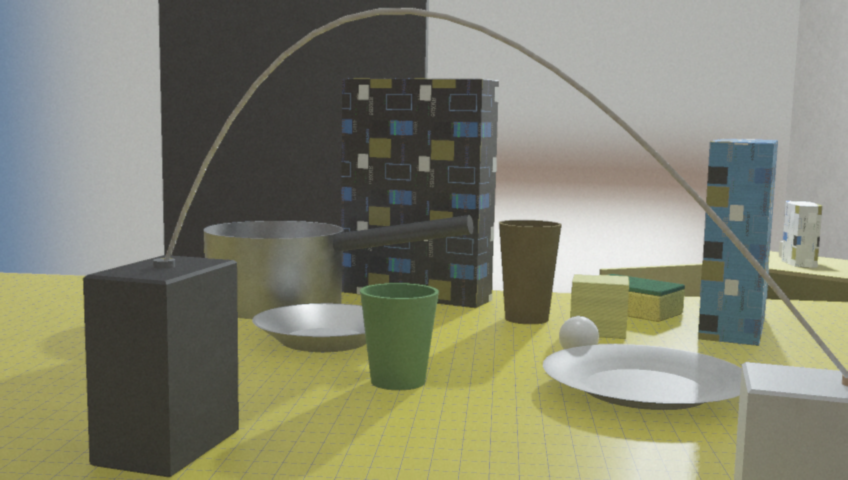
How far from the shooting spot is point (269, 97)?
110.23 inches

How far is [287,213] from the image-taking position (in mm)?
2846

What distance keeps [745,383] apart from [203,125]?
253.0 cm

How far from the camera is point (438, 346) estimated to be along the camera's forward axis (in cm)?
92.2

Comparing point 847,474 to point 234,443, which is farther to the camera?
point 234,443

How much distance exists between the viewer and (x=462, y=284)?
1.110 m

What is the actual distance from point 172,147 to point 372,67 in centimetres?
69.6

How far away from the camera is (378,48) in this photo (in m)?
2.749

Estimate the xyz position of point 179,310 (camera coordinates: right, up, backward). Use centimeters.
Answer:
(-15.9, -4.6, -57.6)

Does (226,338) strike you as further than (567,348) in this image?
No

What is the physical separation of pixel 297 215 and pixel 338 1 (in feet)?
2.232

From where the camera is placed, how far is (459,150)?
1090 millimetres

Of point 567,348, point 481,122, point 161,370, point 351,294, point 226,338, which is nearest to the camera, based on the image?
point 161,370

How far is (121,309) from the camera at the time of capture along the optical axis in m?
0.572

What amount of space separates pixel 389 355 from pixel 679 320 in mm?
448

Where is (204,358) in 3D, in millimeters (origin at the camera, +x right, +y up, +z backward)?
(-151, -81, -610)

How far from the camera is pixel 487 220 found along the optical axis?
111.7 centimetres
